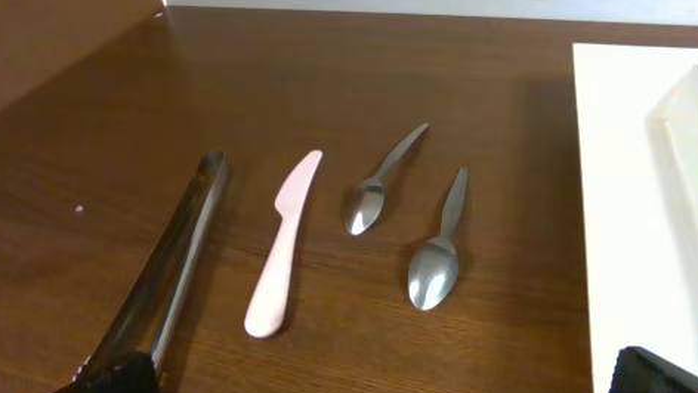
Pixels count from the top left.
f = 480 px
point (34, 104) distance from lens (inches) = 20.6
point (311, 158) distance from lens (inches) = 15.1
point (392, 197) distance from lens (inches) = 13.5
point (407, 266) distance from lens (inches) = 11.5
